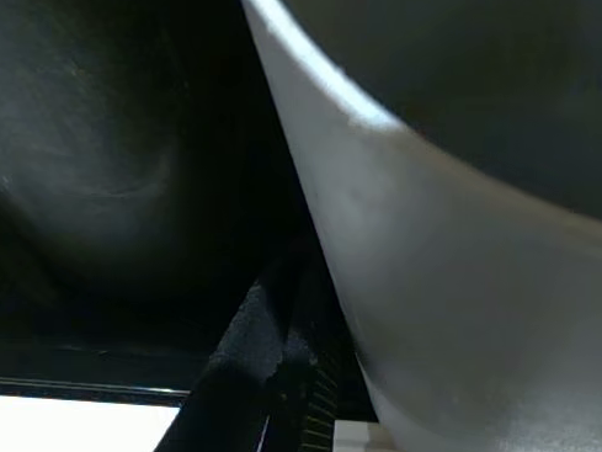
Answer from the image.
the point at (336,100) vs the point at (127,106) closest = the point at (336,100)
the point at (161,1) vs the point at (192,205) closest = the point at (161,1)
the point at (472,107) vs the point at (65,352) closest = the point at (472,107)
